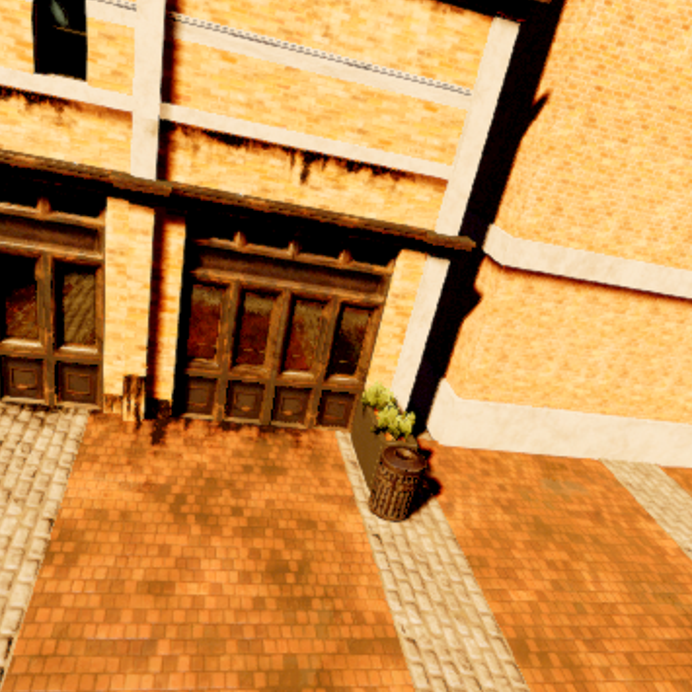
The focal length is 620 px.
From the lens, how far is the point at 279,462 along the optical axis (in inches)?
353

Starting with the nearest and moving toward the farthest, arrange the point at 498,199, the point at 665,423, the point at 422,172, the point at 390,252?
the point at 422,172
the point at 390,252
the point at 498,199
the point at 665,423

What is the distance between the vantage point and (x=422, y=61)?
8214 millimetres

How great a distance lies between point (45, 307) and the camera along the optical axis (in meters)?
8.65

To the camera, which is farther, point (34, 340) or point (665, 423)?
point (665, 423)

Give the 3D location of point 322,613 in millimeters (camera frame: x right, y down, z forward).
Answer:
(-253, 2937, 6425)

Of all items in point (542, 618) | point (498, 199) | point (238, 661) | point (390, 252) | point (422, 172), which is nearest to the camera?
point (238, 661)

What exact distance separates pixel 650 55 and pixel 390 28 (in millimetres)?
3456

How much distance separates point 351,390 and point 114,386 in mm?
3583

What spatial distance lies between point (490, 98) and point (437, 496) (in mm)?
5313

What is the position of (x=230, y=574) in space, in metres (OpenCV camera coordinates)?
(-1.29, 2.59, 6.70)

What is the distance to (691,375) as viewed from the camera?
11.0 meters

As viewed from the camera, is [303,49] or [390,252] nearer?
[303,49]

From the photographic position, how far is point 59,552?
649 cm

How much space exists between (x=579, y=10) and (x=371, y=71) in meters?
2.84

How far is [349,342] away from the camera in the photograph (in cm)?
982

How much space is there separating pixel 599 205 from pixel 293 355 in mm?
4962

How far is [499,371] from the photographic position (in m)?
10.2

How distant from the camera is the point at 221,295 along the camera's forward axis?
30.1 feet

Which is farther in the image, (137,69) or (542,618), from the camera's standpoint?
(137,69)

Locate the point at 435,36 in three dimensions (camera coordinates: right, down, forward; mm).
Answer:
(1074, -3579, 8136)

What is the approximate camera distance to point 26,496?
7182mm

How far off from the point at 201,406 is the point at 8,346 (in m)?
2.76
